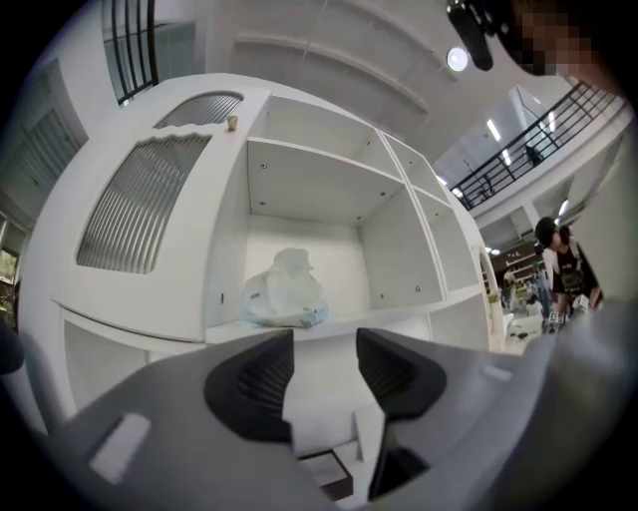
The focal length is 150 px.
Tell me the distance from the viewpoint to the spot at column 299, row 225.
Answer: 0.483 meters
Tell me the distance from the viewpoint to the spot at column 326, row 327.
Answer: 0.163 meters
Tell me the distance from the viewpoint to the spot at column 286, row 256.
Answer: 0.178 meters
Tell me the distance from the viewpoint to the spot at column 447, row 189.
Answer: 1.380 meters
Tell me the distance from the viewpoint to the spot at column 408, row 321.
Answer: 0.499 meters
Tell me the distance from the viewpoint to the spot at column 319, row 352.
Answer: 0.360 meters
